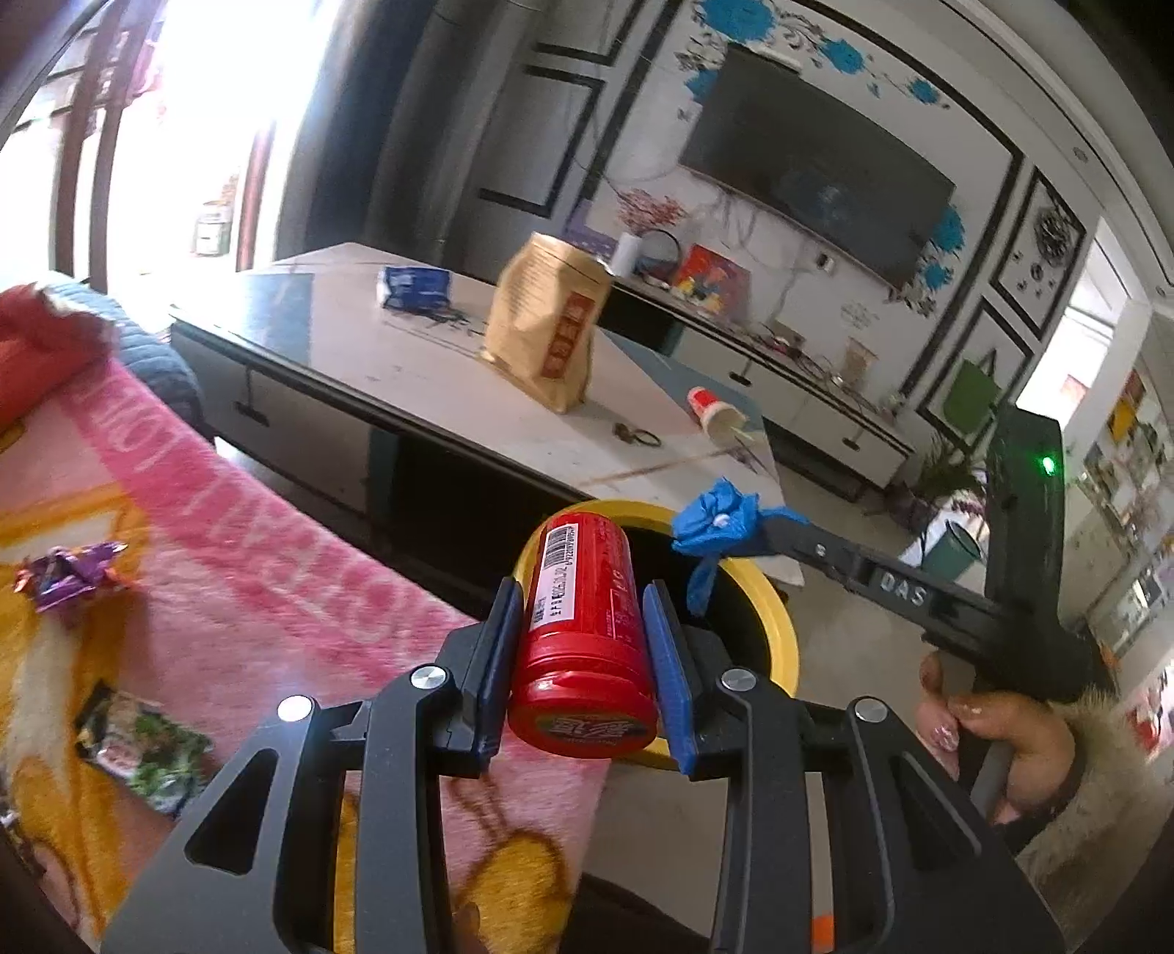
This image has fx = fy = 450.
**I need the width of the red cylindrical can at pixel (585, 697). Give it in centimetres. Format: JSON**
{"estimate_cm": 3}

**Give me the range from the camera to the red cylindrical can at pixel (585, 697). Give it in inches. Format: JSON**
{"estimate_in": 3}

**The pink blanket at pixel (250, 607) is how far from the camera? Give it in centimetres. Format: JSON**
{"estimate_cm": 18}

